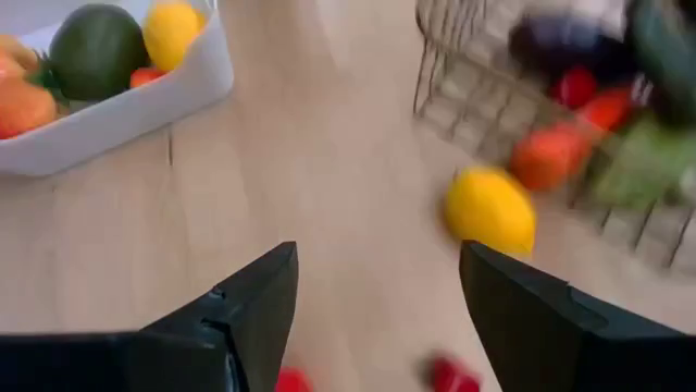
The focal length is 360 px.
### my fingertips and the yellow lemon near x=489, y=210: how far apart?
15 cm

